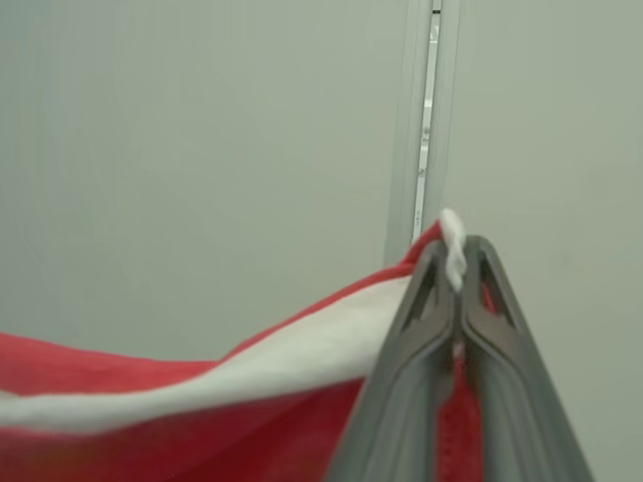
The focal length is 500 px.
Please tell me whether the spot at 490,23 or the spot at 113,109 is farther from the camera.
The spot at 113,109

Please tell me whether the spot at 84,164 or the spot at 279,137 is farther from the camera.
The spot at 84,164

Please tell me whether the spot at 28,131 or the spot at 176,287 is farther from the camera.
The spot at 28,131

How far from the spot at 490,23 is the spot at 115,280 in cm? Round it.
72 cm

